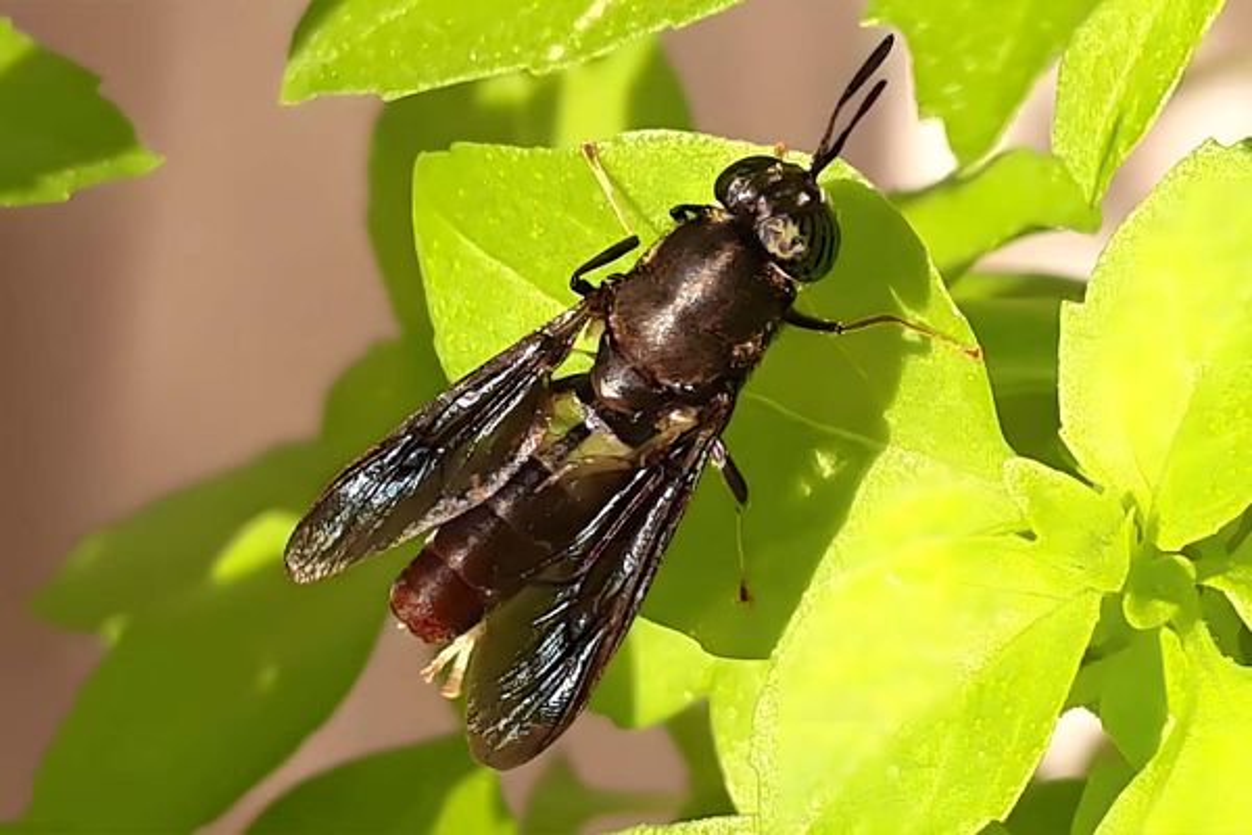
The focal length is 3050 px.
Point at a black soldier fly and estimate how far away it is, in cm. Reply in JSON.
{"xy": [587, 451], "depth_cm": 8.7}
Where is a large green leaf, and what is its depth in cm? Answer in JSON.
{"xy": [791, 399], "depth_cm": 7.9}
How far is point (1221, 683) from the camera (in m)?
0.07
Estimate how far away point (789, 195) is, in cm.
8.3
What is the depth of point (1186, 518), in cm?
7.1
